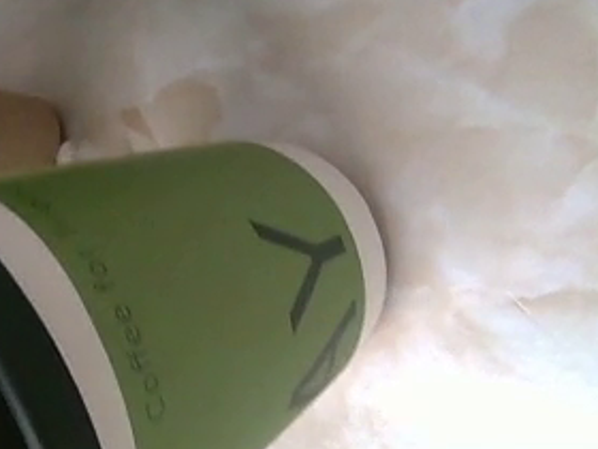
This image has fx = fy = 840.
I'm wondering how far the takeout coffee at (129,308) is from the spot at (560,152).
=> 101 millimeters
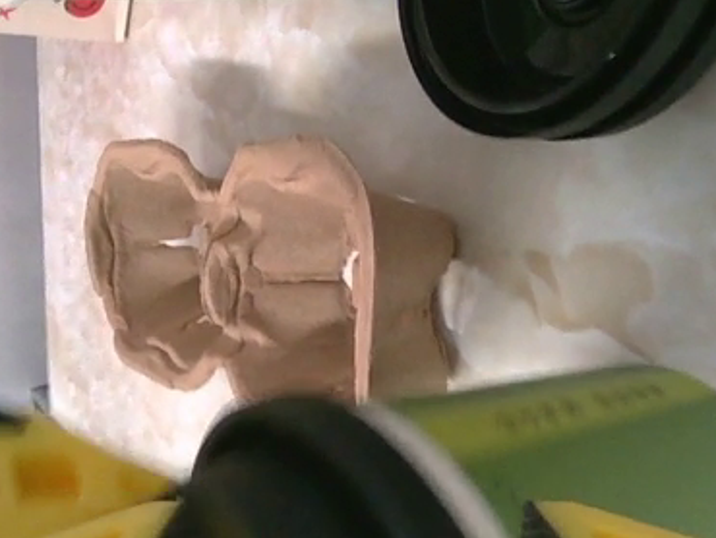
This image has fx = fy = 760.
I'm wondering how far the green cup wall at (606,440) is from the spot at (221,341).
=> 196 millimeters
